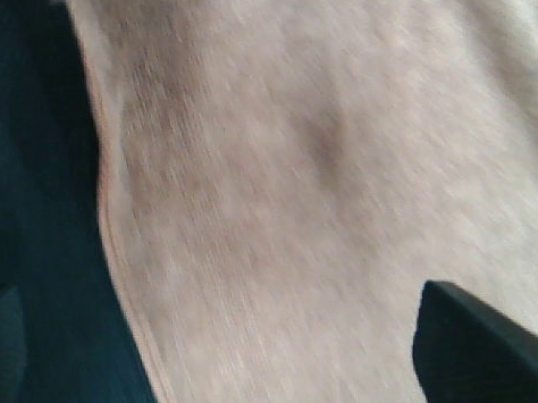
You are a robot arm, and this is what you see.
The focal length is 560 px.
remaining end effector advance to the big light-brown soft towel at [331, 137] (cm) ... 5.4
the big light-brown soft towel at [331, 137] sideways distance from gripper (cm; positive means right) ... 3.3
